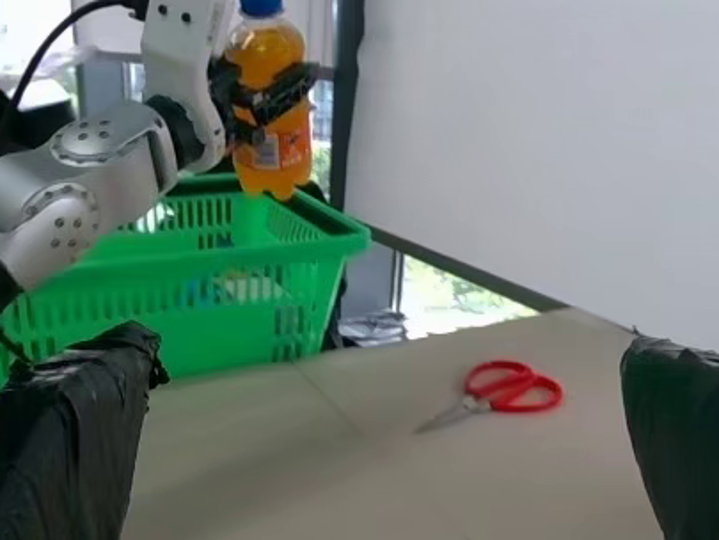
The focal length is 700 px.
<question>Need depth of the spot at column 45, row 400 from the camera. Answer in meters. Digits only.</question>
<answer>0.069</answer>
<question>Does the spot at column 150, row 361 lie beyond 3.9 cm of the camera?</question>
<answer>yes</answer>
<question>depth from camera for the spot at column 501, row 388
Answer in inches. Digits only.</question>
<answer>23.9</answer>
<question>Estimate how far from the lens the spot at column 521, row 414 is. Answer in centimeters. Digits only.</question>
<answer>57.6</answer>
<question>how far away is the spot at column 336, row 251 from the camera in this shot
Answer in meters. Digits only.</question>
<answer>0.629</answer>
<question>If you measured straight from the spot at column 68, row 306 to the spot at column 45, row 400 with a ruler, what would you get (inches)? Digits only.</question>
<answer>20.0</answer>
